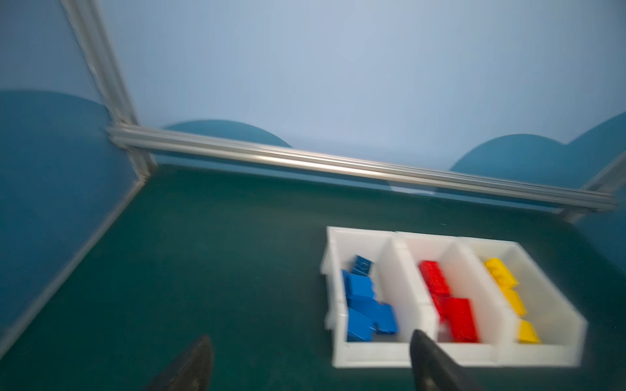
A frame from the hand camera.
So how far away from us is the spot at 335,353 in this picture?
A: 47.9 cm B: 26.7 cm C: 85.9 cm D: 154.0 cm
B: 26.7 cm
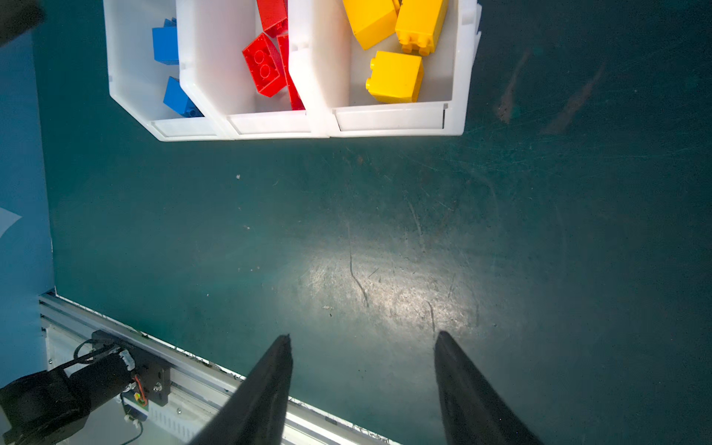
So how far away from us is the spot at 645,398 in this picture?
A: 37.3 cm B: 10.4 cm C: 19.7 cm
C: 19.7 cm
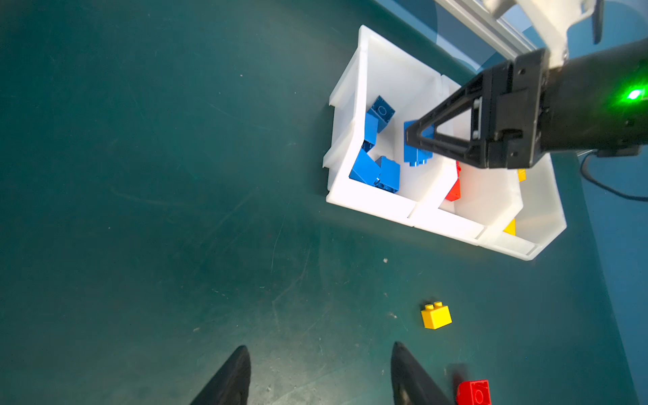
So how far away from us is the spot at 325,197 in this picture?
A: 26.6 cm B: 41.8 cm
A: 26.6 cm
